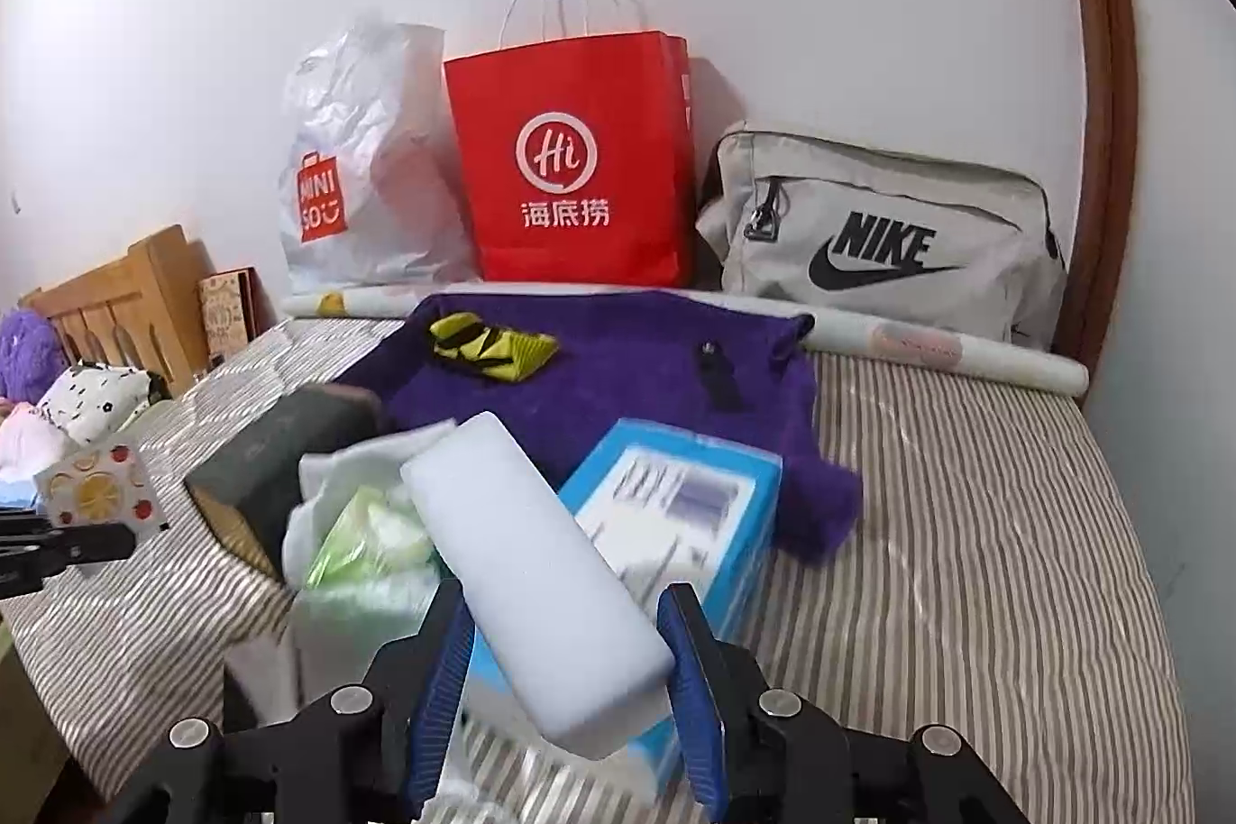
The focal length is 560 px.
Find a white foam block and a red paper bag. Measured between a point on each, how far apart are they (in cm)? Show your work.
White foam block: at (578, 653), depth ≈ 9.7 cm
Red paper bag: at (578, 160), depth ≈ 48.5 cm
Difference in the image plane ≈ 32.1 cm
Depth difference = 48.5 − 9.7 = 38.8 cm
Distance = √(difference in the image plane² + depth difference²) = √(32.1² + 38.8²) = 50.4 cm
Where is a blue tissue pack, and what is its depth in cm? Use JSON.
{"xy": [668, 502], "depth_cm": 23.0}
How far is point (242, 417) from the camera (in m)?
0.46
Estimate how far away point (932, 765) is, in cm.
5.5
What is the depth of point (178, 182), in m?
0.81
